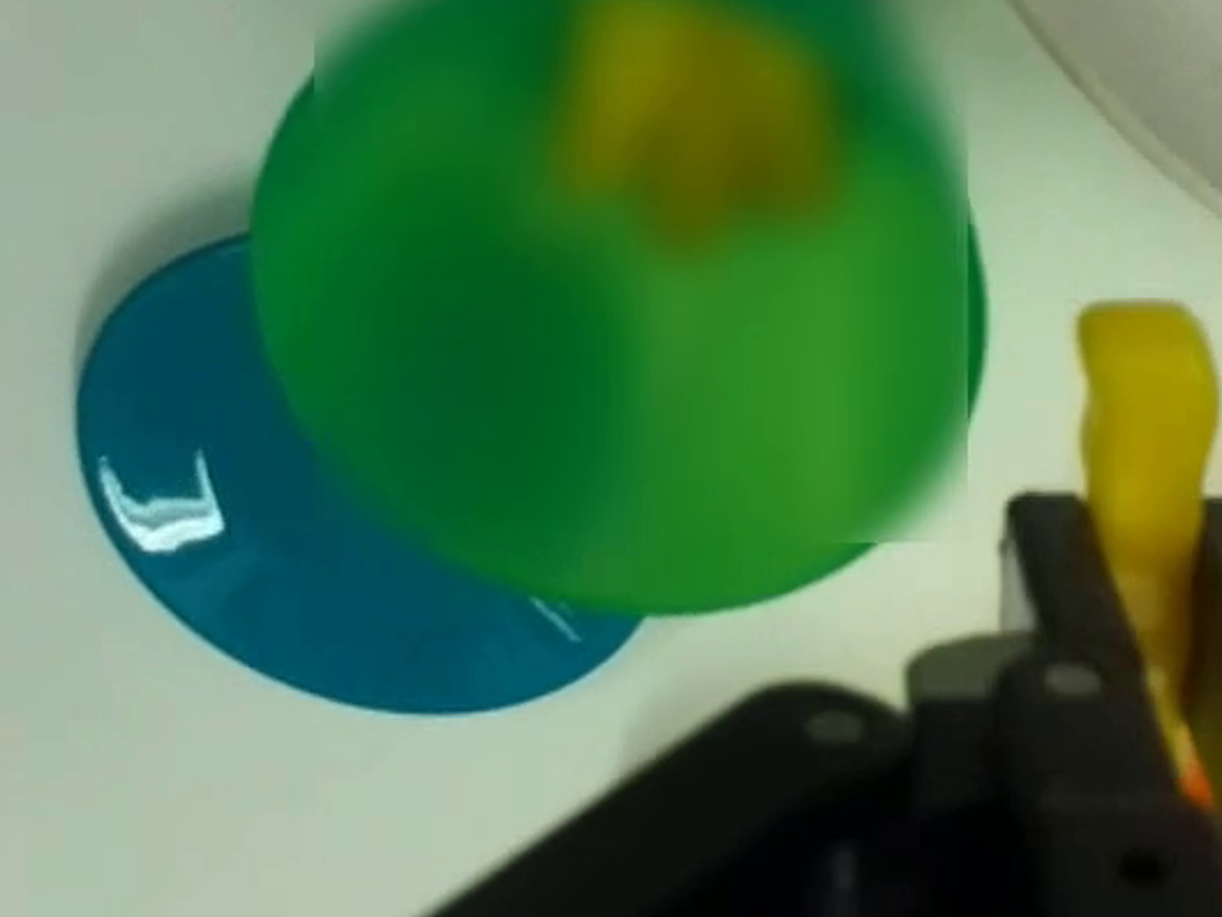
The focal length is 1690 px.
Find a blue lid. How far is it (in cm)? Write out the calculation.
Pixel: (368, 624)
Edges: (105, 324), (495, 707)
Size in the image = √((495 − 105)² + (707 − 324)²) = 547 px
True size ≈ 9.2 cm
Depth = focal length × true size ÷ size in the image = 1690 × 9.2 ÷ 547 = 28.4 cm
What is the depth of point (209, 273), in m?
0.261
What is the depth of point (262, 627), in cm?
29.7
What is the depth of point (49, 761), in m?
0.334
